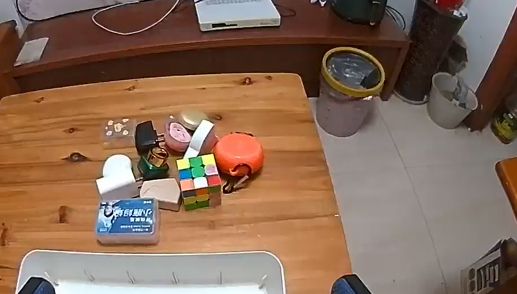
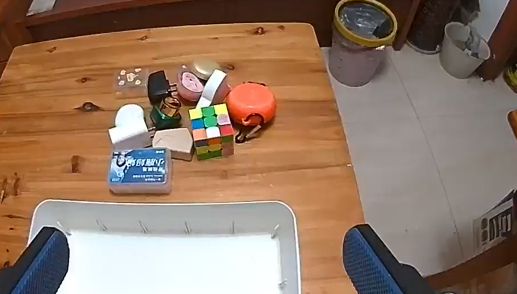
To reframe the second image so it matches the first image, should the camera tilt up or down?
Up.
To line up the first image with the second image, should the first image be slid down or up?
Up.
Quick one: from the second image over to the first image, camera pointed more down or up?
Up.
